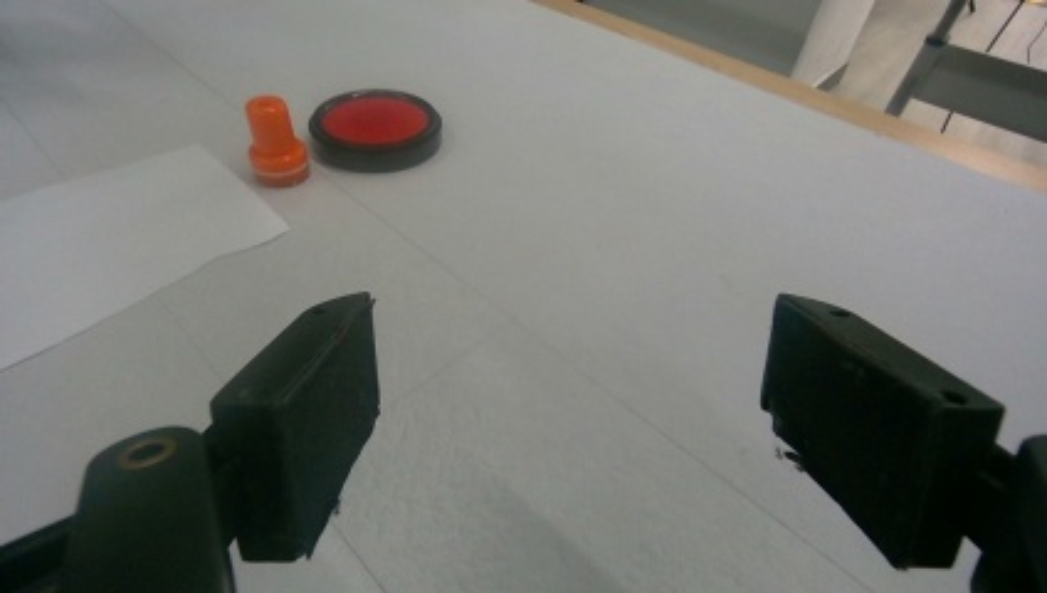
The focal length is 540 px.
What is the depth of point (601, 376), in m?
0.19
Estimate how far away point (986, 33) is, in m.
2.14
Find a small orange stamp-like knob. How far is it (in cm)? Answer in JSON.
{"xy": [277, 154], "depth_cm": 25.0}
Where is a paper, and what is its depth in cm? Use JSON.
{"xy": [107, 233], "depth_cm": 22.6}
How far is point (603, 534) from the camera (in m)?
0.15
